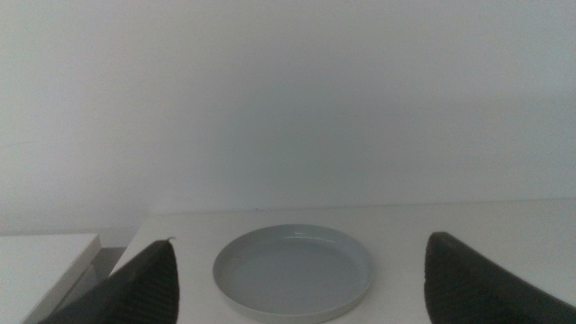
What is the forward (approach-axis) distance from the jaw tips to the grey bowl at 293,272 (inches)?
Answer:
11.8
